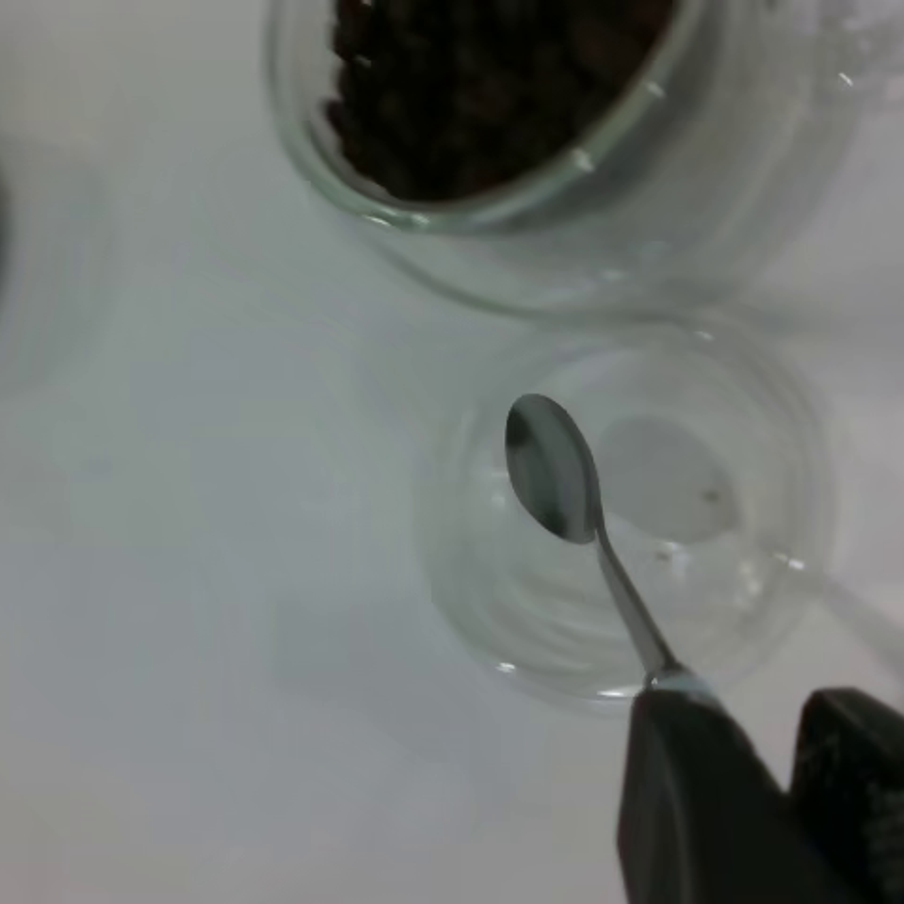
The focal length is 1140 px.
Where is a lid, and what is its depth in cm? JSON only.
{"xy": [631, 509], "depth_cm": 25.8}
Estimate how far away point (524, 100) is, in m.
0.214
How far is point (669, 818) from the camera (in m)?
0.104
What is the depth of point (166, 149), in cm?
34.9
